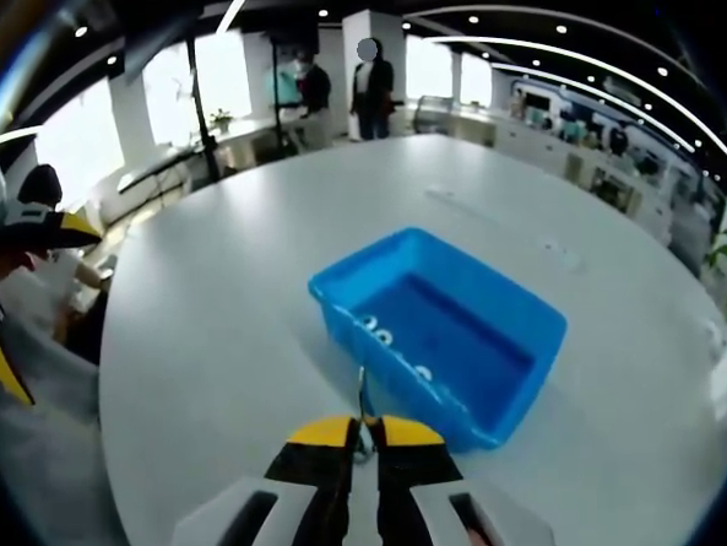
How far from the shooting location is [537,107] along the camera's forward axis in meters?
2.817

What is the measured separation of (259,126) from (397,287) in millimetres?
2179

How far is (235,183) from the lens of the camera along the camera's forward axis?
1.840 ft

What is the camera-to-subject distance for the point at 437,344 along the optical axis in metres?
0.207

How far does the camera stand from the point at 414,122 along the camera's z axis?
7.062ft

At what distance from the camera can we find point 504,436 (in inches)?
3.99

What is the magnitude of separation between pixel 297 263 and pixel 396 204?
0.198 metres

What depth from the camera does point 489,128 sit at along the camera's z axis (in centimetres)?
238.3

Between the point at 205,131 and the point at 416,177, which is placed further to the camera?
the point at 205,131

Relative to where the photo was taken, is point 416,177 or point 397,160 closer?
point 416,177

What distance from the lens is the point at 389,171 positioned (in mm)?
542

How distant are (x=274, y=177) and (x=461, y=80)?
4957 mm

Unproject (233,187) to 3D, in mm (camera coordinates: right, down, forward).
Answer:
(-306, -207, 541)

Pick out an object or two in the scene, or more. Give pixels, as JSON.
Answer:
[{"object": "tweezers", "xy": [362, 393]}]

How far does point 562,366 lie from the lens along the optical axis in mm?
178

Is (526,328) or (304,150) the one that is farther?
(304,150)

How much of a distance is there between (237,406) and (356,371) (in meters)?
0.100

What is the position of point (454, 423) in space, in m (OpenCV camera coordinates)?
(0.051, 0.083, 0.121)
